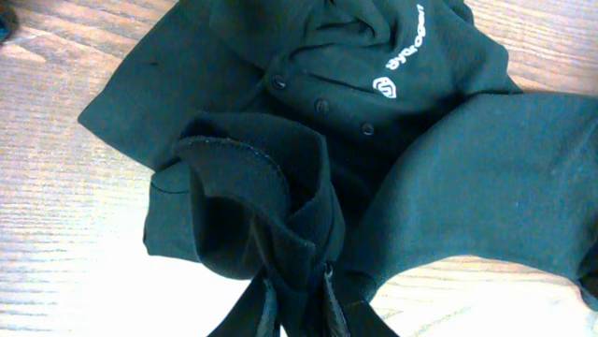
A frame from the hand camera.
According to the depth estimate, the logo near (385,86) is 25.9 cm from the camera.
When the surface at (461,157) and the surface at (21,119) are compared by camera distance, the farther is the surface at (461,157).
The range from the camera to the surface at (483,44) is 27.5 cm.
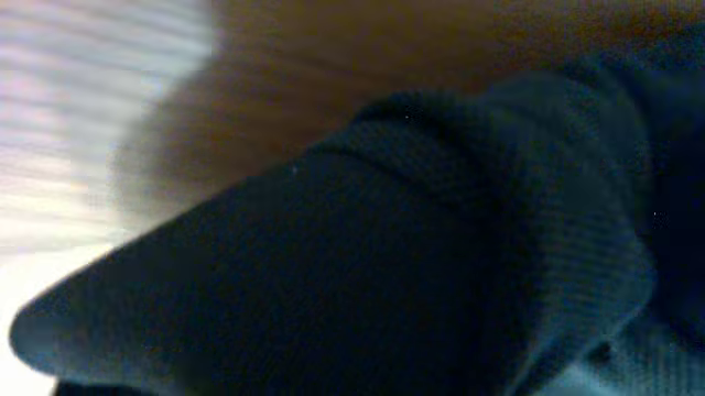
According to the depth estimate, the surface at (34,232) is 10.5 cm from the camera.
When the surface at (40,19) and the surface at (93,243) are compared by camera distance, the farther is the surface at (93,243).
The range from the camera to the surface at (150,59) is 7.6 cm.
